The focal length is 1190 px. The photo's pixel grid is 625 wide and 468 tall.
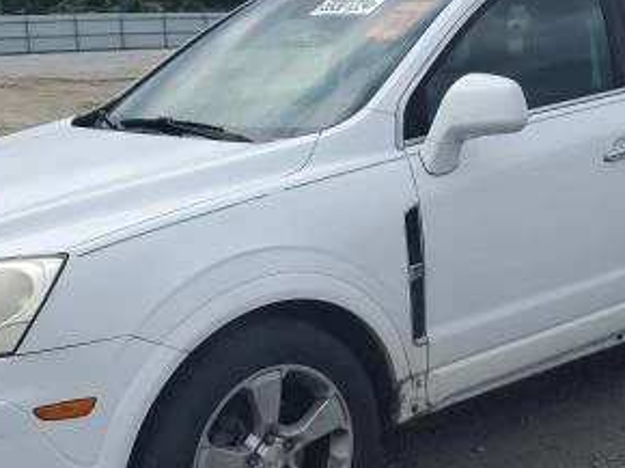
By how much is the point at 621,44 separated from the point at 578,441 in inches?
58.5

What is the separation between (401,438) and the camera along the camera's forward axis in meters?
4.54

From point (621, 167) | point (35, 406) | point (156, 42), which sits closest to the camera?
point (35, 406)

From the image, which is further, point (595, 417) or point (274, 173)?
point (595, 417)

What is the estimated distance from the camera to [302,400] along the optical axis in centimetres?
346

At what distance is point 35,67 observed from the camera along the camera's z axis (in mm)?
36178

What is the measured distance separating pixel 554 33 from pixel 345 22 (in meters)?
0.75

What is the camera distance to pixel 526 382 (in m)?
5.11

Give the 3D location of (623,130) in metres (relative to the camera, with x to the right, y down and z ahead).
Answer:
(1.11, -0.37, 4.22)

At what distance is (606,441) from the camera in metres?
4.41

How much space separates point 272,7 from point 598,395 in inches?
81.3

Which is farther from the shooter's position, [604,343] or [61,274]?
[604,343]

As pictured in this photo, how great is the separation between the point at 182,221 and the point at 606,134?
172 centimetres

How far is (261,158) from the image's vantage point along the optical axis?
3465 millimetres

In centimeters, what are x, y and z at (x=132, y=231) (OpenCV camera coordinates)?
(-47, -1, 310)

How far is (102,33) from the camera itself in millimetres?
49522

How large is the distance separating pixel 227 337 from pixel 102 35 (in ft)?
157

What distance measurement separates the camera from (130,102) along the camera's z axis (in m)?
4.55

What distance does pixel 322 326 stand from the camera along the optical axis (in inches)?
138

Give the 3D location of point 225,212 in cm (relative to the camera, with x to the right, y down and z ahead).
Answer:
(-24, -6, 325)

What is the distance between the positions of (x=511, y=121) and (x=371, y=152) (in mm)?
428

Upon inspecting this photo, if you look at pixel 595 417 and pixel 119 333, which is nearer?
pixel 119 333

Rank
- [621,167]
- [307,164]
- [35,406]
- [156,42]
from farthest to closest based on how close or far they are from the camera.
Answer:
[156,42] → [621,167] → [307,164] → [35,406]
